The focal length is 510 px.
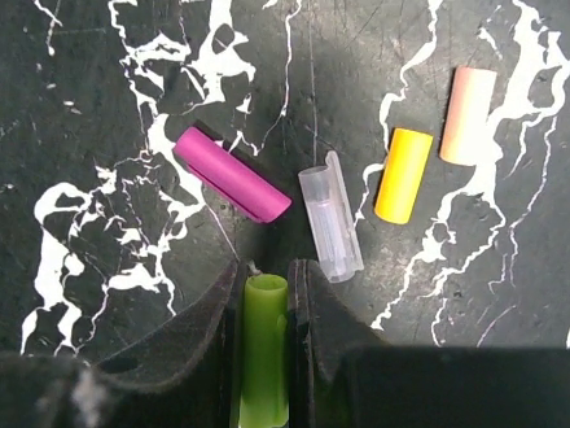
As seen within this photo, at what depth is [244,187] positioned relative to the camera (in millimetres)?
169

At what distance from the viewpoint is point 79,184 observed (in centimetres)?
18.4

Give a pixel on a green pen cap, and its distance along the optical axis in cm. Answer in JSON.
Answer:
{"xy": [262, 353], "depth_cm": 11.7}

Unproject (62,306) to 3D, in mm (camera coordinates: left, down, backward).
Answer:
(85, 36, -198)

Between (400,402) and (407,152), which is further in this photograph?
(407,152)

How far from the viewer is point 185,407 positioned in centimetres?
4.6

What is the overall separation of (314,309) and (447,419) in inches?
2.77

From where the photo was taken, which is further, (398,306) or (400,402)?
(398,306)

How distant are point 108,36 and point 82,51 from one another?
0.01 meters

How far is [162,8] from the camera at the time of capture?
0.542ft

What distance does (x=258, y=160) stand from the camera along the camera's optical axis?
177mm

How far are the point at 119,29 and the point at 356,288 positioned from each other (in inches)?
4.77

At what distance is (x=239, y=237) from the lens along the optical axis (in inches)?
7.29

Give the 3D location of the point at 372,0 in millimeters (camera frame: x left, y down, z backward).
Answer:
(-28, -68, -160)

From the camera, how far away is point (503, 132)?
0.17 metres

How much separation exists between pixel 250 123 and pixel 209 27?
0.03 meters

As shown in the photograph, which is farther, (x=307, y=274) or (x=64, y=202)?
(x=64, y=202)

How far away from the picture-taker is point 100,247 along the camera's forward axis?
190mm
